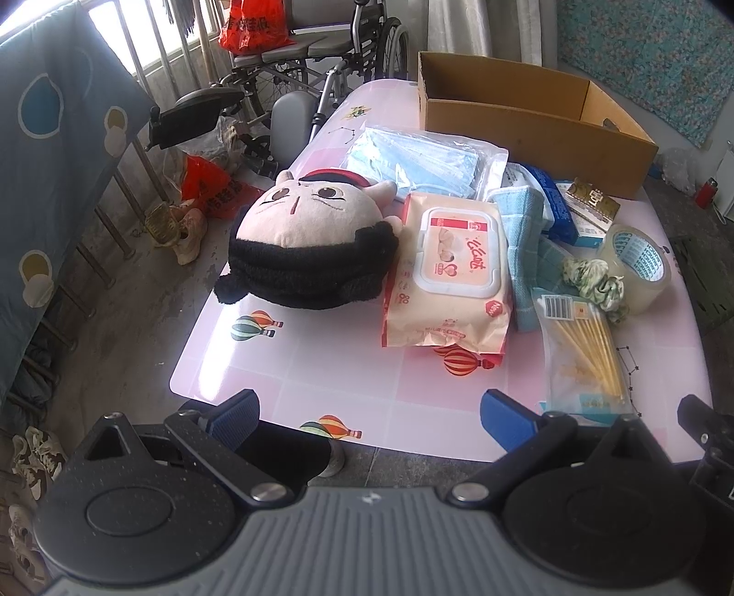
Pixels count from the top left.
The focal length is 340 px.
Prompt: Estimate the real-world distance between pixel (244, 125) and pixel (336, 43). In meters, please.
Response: 0.494 meters.

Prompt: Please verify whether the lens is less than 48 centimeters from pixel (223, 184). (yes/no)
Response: No.

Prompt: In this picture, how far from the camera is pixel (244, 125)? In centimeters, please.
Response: 112.6 centimeters.

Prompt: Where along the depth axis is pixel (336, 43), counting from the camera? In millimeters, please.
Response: 843 millimeters.

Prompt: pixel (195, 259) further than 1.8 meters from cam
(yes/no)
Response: No.

